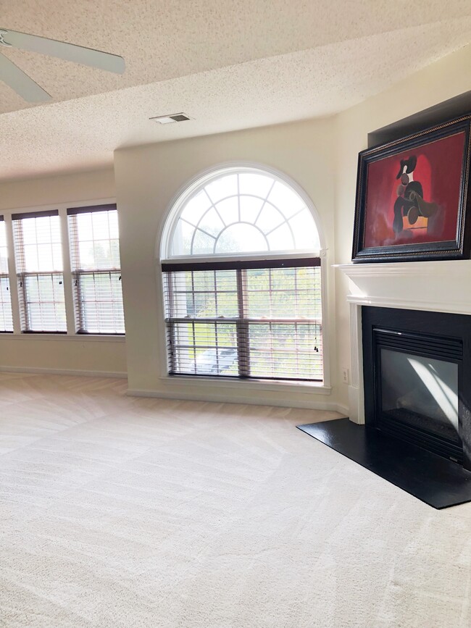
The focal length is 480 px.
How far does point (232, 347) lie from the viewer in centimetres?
494

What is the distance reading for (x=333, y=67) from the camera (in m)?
3.13

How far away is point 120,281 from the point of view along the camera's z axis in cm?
609

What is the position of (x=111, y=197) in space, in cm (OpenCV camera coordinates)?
(-157, -148, 607)

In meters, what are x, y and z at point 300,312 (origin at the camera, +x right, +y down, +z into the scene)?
(0.62, -0.01, 4.61)

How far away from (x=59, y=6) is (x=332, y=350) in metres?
3.32

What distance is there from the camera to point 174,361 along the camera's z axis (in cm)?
525

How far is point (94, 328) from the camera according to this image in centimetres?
645

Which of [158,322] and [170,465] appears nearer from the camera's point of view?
[170,465]

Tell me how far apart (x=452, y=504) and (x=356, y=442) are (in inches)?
41.4

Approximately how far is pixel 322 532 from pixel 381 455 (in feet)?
3.65

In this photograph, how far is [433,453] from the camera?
3.43 m

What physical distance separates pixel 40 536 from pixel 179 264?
9.91 ft

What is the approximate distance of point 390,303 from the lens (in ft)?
11.9

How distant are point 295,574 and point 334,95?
3278 millimetres

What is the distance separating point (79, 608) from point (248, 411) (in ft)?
9.00

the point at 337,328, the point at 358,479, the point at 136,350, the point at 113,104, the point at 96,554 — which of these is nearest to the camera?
the point at 96,554

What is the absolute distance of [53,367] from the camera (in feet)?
22.3

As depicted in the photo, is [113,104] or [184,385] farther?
[184,385]

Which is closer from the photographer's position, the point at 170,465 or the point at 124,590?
the point at 124,590

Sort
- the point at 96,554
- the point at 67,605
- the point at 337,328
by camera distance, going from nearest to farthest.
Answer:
1. the point at 67,605
2. the point at 96,554
3. the point at 337,328

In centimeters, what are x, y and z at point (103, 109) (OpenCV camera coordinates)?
(-104, -161, 378)

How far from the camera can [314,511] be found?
275 centimetres
